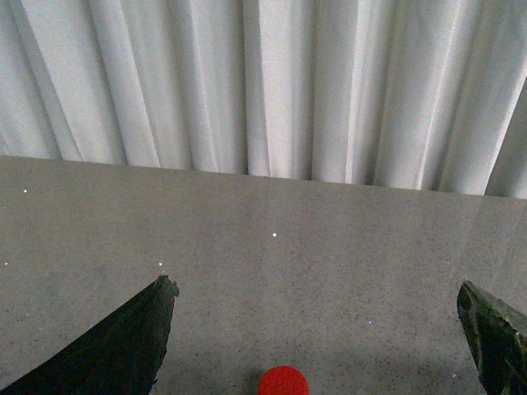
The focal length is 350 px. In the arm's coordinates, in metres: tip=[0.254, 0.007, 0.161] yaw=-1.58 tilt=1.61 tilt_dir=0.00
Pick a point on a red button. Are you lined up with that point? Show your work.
Red button: at (284, 391)
Where the gripper would land if it went straight down: below the image
Gap right in the image ≈ -0.002 m
Gap up in the image ≈ 0.086 m
Image right, in the arm's axes = (cos(yaw), sin(yaw)) = (cos(-1.58), sin(-1.58)) = (-0.009, -1.000)
Image up, in the arm's axes = (-sin(yaw), cos(yaw)) = (1.000, -0.009)
Move = gap right · image right + gap up · image up = -0.002 · (-0.009, -1.000) + 0.086 · (1.000, -0.009) = (0.086, 0.001) m
Goal = tip + move = (0.254, 0.007) + (0.086, 0.001) = (0.340, 0.008) m
Length of the move = √(0.086² + 0.001²) = 0.086 m
Lined up (within 0.02 m)? 0.086 ≥ 0.02, so no
